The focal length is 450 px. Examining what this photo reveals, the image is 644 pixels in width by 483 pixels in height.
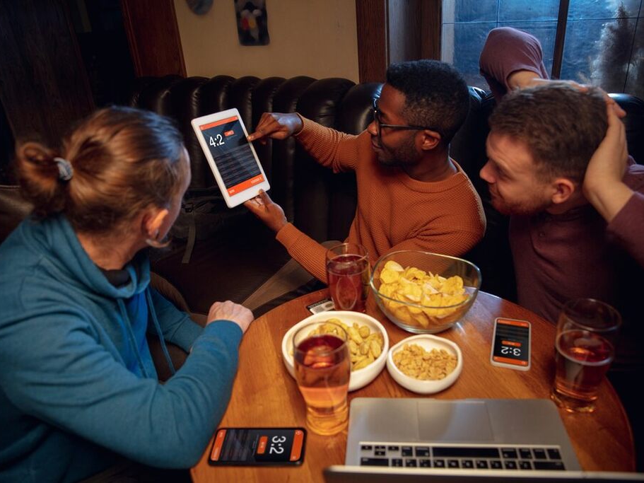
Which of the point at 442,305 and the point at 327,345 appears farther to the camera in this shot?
the point at 442,305

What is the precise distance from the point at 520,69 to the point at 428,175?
0.41m

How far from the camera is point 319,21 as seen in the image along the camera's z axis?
7.95 ft

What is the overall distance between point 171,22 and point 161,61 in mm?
299

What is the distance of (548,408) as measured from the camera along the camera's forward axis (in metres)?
0.83

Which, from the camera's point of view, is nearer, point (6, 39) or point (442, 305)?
point (442, 305)

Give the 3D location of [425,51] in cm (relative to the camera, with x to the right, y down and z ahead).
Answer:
(56, -103, 243)

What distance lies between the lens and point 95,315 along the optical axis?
0.87m

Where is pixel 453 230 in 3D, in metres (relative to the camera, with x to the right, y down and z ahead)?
(0.41, -0.04, 1.41)

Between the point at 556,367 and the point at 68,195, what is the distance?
0.97m

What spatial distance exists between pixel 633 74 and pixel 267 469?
2.27 meters

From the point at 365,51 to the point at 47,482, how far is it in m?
2.13

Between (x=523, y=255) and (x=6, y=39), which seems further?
(x=6, y=39)

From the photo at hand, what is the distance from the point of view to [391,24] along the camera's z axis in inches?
85.8

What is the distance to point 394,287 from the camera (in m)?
1.06

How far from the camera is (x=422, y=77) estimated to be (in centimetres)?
138

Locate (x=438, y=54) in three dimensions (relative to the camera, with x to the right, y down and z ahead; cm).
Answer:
(62, -100, 239)

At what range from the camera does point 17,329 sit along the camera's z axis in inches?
28.9

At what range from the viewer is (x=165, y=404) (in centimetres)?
78

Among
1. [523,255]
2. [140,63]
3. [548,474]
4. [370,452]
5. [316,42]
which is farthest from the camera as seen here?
[140,63]

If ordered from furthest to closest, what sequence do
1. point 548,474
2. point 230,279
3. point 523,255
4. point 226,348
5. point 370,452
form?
point 230,279 > point 523,255 > point 226,348 > point 370,452 > point 548,474

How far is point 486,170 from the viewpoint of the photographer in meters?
1.20

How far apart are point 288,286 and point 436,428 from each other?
110 centimetres
